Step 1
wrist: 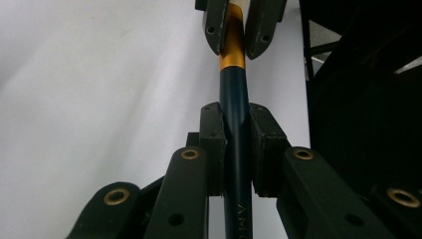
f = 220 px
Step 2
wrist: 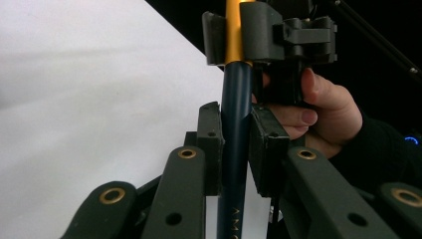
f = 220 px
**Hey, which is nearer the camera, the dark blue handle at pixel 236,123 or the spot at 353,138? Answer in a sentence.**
When the dark blue handle at pixel 236,123 and the spot at 353,138 are compared by distance to the camera, the closer is the dark blue handle at pixel 236,123.

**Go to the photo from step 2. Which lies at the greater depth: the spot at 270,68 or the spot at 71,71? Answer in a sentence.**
Comparing the spot at 270,68 with the spot at 71,71, the object at greater depth is the spot at 71,71.

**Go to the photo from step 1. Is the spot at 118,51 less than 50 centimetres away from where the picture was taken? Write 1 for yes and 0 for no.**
1

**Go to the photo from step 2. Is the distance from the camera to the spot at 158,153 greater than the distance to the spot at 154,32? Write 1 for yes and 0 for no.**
0

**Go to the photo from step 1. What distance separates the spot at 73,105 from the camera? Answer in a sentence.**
In camera coordinates, the spot at 73,105 has a depth of 16.4 centimetres.

